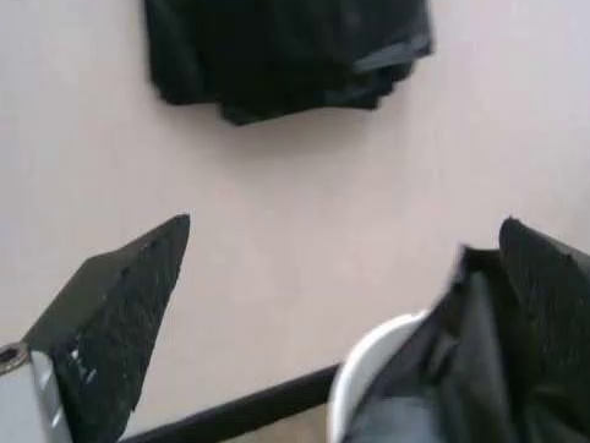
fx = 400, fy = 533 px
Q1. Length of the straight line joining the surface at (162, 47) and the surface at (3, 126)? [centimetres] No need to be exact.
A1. 18 centimetres

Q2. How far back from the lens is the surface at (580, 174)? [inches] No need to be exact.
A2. 31 inches

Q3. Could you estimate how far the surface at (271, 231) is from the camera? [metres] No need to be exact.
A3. 0.58 metres

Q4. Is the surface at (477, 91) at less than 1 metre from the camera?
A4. yes

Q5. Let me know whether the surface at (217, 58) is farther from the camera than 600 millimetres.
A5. no

